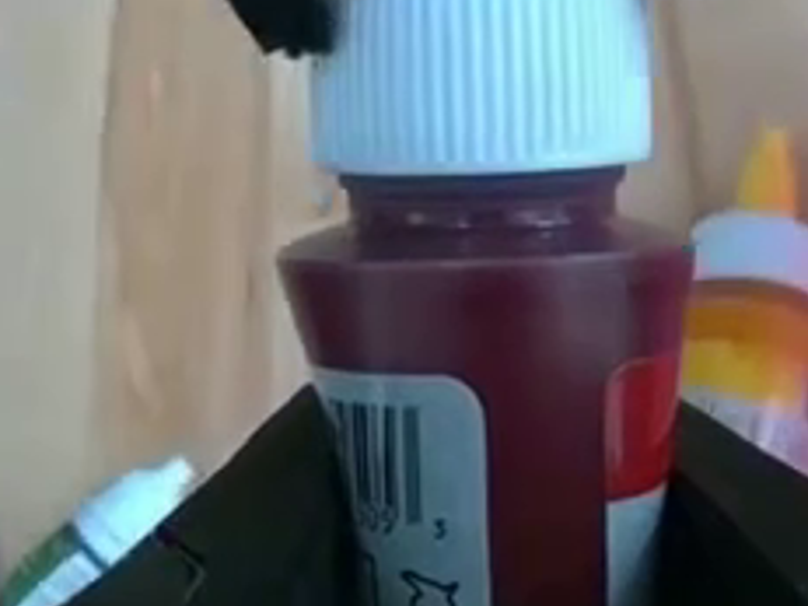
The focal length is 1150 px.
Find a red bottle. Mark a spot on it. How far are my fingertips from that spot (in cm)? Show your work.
Where the fingertips would meet: pixel (508, 450), depth ≈ 10.9 cm
Red bottle: pixel (484, 295), depth ≈ 7.7 cm
Ahead = object depth - fingertip depth = 7.7 - 10.9 = -3.2 cm
Right of the fingertips ≈ -0.5 cm
Down from the fingertips ≈ -1.6 cm
Distance = sqrt(ahead^2 + right^2 + down^2) = sqrt((-3.2)^2 + (-0.5)^2 + (-1.6)^2) = 3.6 cm
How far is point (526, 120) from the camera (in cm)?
8.0
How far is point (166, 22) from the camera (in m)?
0.30
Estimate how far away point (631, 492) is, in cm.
8.1
